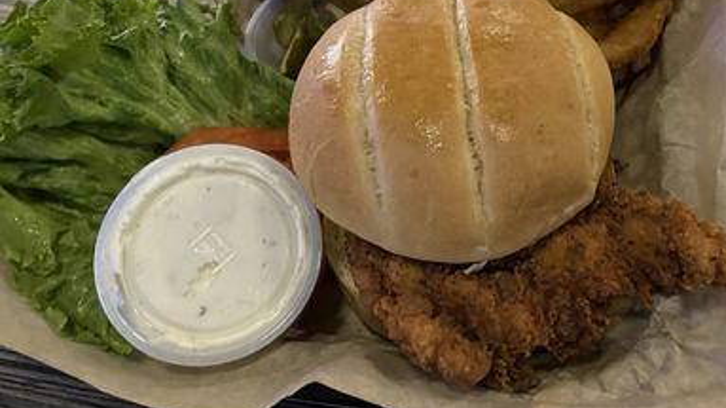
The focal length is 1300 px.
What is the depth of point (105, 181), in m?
0.46
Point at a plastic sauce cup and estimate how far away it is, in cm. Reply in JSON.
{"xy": [207, 255], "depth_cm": 42.3}
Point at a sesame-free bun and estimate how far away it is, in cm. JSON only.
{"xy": [452, 120], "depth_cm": 40.6}
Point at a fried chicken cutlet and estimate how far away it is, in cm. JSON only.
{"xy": [541, 289], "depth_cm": 41.8}
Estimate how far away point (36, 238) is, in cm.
43.3
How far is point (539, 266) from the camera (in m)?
0.42
